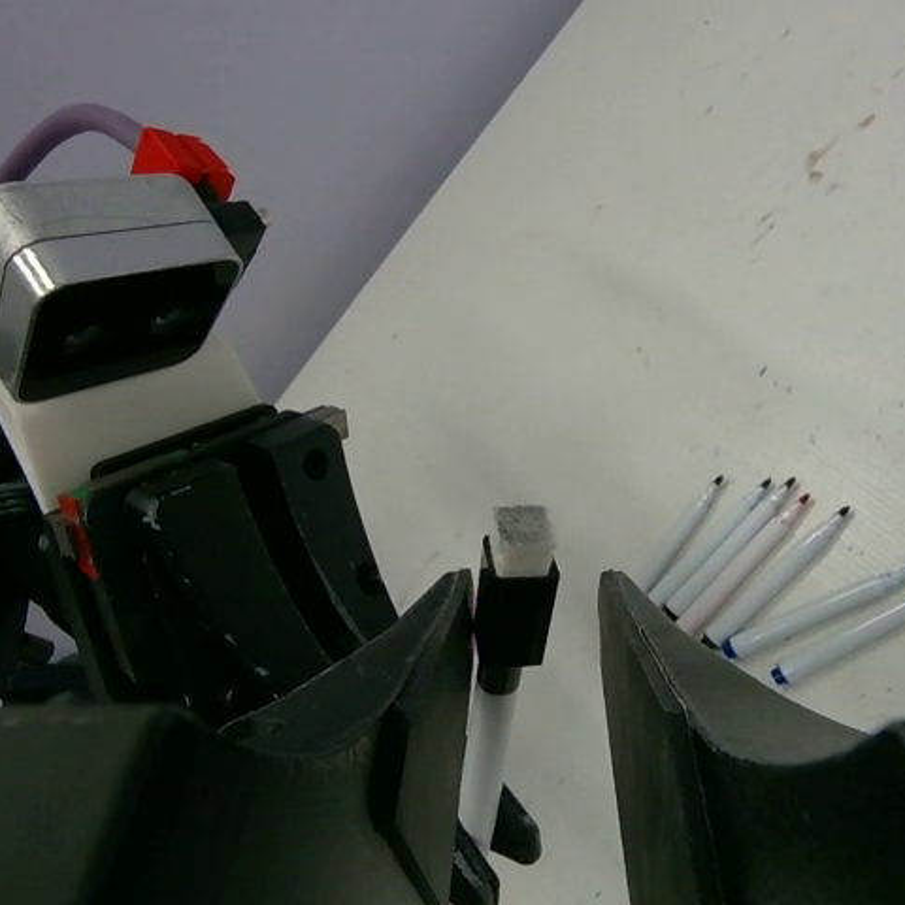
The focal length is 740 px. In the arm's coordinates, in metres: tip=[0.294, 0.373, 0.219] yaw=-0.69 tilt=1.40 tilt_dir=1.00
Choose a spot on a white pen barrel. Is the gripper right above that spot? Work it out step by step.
White pen barrel: pixel (847, 641)
Spot straight below the gripper: (823, 702)
Offset right in the picture ≈ 0.015 m
Offset up in the picture ≈ 0.021 m
Picture right, in the arm's axes = (cos(yaw), sin(yaw)) = (cos(-0.69), sin(-0.69)) = (0.771, -0.637)
Picture up, in the arm's axes = (-sin(yaw), cos(yaw)) = (0.637, 0.771)
Move = offset right × picture right + offset up × picture up = 0.015 × (0.771, -0.637) + 0.021 × (0.637, 0.771) = (0.025, 0.007) m
Target = tip + move = (0.294, 0.373) + (0.025, 0.007) = (0.319, 0.380) m
Length of the move = √(0.025² + 0.007²) = 0.026 m
Lined up (within 0.02 m)? 0.026 ≥ 0.02, so no
